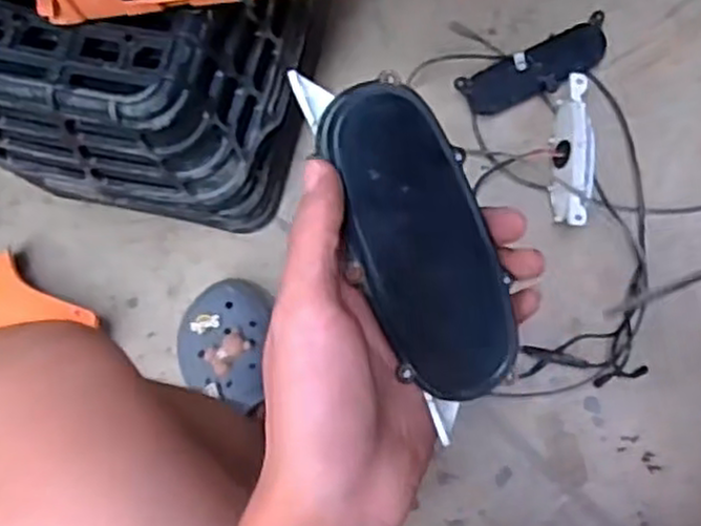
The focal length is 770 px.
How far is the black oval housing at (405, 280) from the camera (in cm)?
30.0
